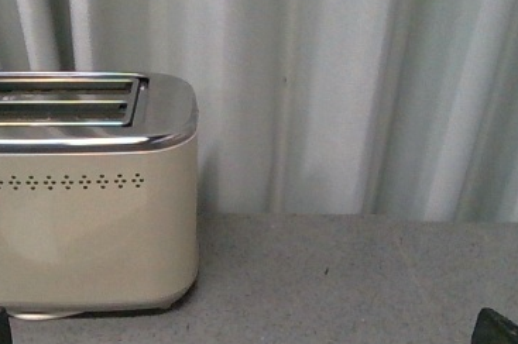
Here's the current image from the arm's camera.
Question: I'm aiming for the toaster: left or right from here?
Answer: left

